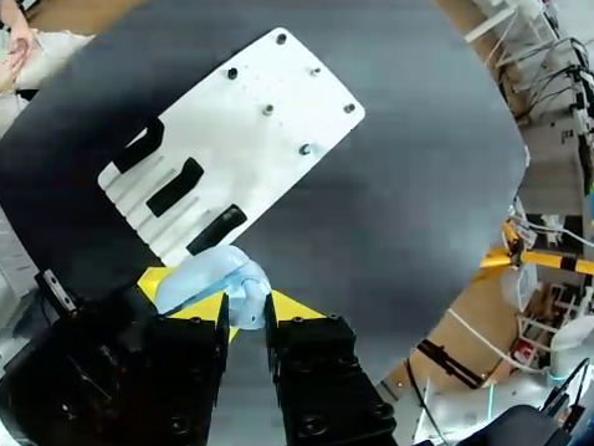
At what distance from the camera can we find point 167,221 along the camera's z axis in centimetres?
25.6

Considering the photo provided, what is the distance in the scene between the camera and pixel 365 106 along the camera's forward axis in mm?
311

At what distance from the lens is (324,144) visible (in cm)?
29.4

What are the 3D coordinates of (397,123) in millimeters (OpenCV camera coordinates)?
(141, -131, 325)

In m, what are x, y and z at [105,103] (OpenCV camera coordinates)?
(-0.227, -0.142, 0.230)

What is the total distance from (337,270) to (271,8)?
1.178ft

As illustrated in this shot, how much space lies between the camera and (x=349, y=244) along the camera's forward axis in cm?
31.7

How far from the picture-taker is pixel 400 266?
13.43 inches

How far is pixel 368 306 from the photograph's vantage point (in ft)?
1.09

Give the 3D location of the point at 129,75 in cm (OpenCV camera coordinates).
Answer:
(-19.8, -17.9, 23.4)

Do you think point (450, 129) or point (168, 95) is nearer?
point (168, 95)

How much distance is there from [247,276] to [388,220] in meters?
0.25

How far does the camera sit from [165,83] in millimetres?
248

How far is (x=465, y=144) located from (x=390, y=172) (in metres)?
0.18

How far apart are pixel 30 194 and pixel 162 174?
0.21 meters

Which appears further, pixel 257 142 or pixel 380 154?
pixel 380 154

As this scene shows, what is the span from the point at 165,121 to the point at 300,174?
0.16 m

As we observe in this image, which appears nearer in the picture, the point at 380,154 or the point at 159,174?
the point at 159,174

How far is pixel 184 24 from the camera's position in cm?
24.4

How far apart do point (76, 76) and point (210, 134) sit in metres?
0.22

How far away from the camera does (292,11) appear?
27.7cm
